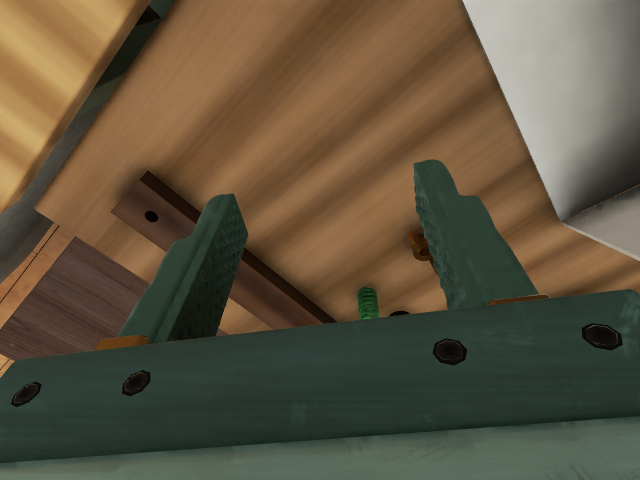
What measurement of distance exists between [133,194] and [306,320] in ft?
0.574

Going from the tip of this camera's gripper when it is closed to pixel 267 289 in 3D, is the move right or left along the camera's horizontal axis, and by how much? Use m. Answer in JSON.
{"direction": "left", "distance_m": 0.046}

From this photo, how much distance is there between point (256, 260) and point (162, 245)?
75 mm

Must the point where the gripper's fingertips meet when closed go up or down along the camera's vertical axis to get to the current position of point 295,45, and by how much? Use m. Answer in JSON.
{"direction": "up", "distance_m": 0.103}

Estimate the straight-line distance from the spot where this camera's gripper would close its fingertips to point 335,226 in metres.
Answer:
0.162

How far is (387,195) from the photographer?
296 mm

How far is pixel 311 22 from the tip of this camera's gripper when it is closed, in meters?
0.139

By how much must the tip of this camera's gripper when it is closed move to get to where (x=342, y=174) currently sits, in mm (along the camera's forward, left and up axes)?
(135, -14, 33)

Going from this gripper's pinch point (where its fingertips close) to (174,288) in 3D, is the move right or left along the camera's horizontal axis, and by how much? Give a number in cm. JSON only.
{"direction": "left", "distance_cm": 4.1}

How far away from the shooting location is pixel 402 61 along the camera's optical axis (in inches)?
9.55

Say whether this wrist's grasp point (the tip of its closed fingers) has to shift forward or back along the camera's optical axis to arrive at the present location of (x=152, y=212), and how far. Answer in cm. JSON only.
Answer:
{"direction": "forward", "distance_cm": 15.3}

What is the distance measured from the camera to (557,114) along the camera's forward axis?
0.255 m

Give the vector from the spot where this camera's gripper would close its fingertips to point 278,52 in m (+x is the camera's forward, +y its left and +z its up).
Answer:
(0.090, 0.028, 0.100)

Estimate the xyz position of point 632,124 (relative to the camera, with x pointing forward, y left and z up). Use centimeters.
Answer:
(25.7, -20.4, 7.5)

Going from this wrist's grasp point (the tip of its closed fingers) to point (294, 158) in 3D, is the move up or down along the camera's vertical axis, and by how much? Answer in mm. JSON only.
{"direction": "up", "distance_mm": 43}

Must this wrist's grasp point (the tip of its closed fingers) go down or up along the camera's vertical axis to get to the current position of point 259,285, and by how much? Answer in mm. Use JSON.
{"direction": "down", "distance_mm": 53}

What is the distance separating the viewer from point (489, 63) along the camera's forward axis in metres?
0.242

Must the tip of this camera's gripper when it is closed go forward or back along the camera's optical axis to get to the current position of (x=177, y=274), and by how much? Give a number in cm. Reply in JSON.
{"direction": "back", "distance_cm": 4.1}

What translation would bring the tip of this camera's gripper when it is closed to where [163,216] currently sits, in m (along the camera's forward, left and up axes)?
(0.142, 0.119, 0.002)
